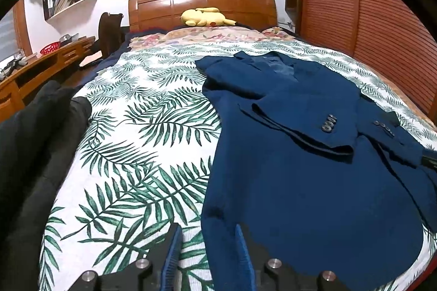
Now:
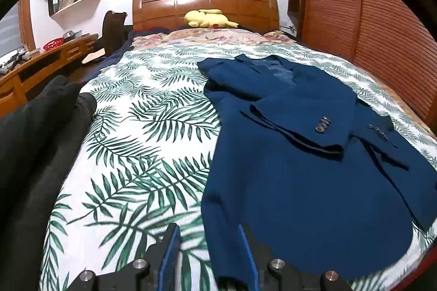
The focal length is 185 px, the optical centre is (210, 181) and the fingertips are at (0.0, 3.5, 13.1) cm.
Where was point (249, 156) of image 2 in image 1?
[253, 161]
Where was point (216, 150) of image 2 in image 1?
[217, 154]
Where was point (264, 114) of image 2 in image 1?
[267, 113]
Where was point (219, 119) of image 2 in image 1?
[219, 120]
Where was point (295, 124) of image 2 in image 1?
[300, 124]
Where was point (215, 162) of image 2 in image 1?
[216, 170]
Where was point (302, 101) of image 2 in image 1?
[306, 98]
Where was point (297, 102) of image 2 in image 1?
[299, 99]
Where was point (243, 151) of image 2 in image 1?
[246, 155]
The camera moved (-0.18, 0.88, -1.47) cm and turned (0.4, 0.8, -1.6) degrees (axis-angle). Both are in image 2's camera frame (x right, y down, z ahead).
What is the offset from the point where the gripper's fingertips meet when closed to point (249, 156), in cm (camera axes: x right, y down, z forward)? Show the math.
Match in image 1: (253, 161)
Lens distortion: small
Without the rotation = (253, 161) rotated by (-0.4, -0.8, 1.6) degrees = (251, 164)
Disparity in y = 164 - 156 = 8 px, too small to triangulate
Estimated depth ≈ 17.1 cm
Right of the camera ≈ 3.8 cm
Down from the camera ≈ -2.4 cm
From the fingertips = (right, down, depth) - fingertips = (3.8, -2.4, 17.1) - (0.0, 3.5, 13.1) = (3.8, -5.9, 4.0) cm
Between the fingers? no
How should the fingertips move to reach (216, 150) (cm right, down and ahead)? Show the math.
Match in image 1: (217, 154)
Lens distortion: small
Without the rotation = (217, 154) rotated by (-0.4, -0.8, 1.6) degrees = (215, 155)
Disparity in y = 155 - 150 = 5 px, too small to triangulate
Estimated depth ≈ 17.4 cm
Right of the camera ≈ 0.7 cm
Down from the camera ≈ -3.0 cm
From the fingertips = (right, down, depth) - fingertips = (0.7, -3.0, 17.4) - (0.0, 3.5, 13.1) = (0.7, -6.5, 4.3) cm
Between the fingers? no
